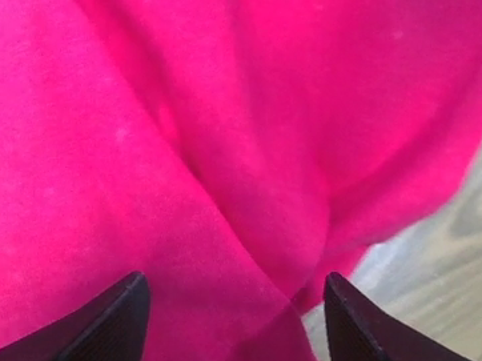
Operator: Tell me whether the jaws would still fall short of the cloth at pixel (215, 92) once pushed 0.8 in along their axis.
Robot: Yep
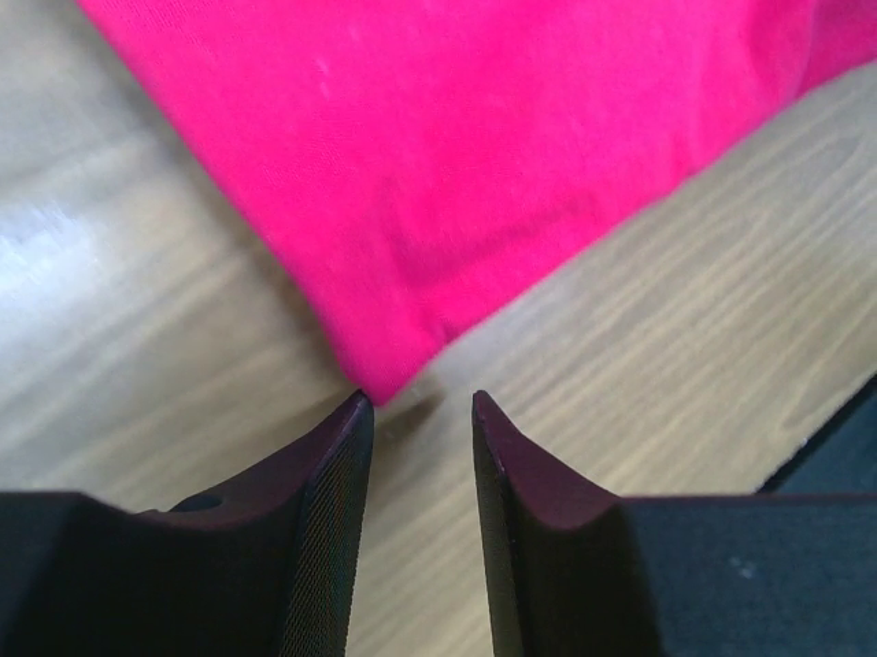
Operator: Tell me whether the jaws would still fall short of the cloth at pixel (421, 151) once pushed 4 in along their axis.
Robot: Nope
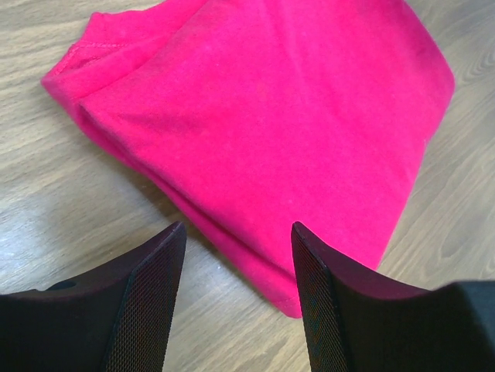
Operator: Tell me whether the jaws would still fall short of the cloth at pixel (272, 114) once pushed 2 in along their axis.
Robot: Yep
